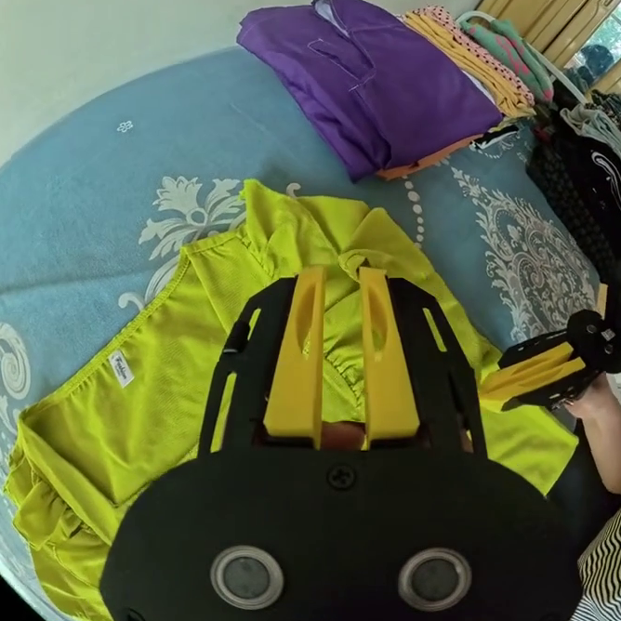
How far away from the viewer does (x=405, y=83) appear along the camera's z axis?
0.294m

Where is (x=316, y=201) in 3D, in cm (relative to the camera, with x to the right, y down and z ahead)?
(0.5, -13.3, 30.1)

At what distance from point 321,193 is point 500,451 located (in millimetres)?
466

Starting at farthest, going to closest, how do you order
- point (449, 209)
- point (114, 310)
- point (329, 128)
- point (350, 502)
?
point (449, 209) → point (329, 128) → point (114, 310) → point (350, 502)

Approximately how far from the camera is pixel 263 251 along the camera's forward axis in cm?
27.3

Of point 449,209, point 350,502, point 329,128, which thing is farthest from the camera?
point 449,209

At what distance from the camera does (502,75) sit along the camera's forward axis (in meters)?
0.315

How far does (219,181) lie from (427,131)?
0.992 ft

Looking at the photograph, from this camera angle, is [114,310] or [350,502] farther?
[114,310]

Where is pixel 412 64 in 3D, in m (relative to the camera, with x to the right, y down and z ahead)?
(0.166, -0.427, 0.301)

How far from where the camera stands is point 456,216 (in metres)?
0.382

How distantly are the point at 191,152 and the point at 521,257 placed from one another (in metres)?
0.608

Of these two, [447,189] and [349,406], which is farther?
[447,189]

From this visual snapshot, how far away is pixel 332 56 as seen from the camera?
293mm

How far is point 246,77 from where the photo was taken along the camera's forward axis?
1.209ft

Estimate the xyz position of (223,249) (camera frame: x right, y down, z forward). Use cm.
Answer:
(-10.1, -6.7, 28.6)

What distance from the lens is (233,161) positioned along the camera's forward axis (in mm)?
324

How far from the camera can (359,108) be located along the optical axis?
0.289 m

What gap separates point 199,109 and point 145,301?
1.065ft

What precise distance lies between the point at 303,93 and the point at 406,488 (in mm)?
462

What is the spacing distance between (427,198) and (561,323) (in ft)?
1.287

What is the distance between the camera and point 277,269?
0.281 meters
